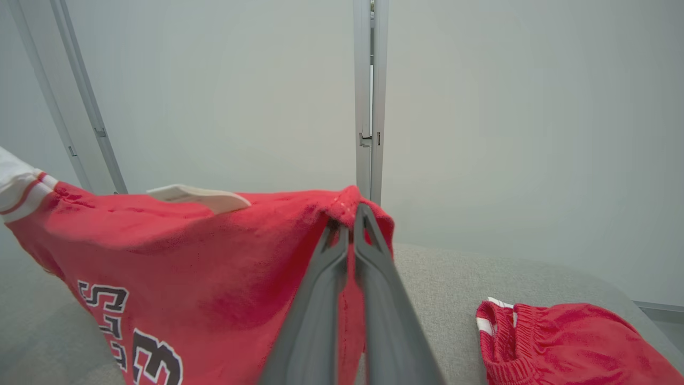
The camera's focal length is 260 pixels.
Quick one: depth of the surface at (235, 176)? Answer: Somewhere near 83.6cm.
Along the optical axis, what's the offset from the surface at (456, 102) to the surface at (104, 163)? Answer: by 37.5cm
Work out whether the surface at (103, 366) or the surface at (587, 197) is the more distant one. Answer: It's the surface at (587, 197).
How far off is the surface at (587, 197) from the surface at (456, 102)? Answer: Straight line: 37.0cm.
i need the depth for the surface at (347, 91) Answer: It's about 64.0cm away.
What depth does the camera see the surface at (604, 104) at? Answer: 50.8cm, roughly.
